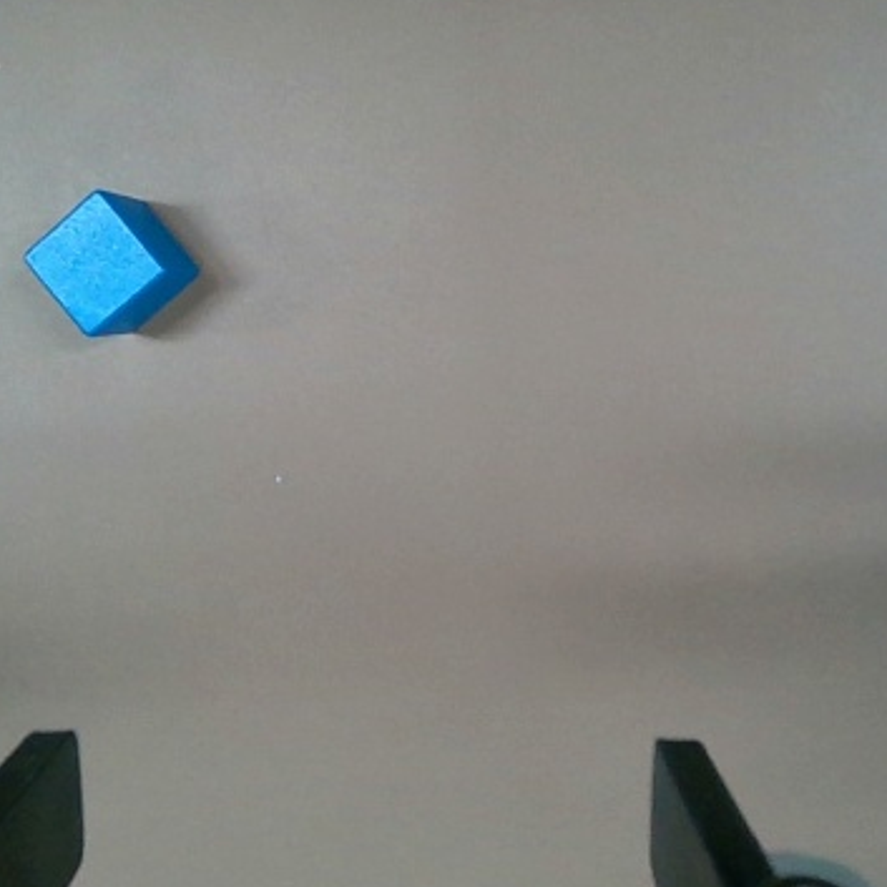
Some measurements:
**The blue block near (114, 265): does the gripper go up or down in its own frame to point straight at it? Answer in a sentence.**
You'd move up.

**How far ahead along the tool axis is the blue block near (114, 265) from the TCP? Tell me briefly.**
About 28.5 cm along the axis.

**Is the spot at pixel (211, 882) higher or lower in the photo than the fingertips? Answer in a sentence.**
The spot at pixel (211, 882) is lower in the photo.

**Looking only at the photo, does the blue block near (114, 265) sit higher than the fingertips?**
Yes.

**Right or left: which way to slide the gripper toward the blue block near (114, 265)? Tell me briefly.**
My answer: left.

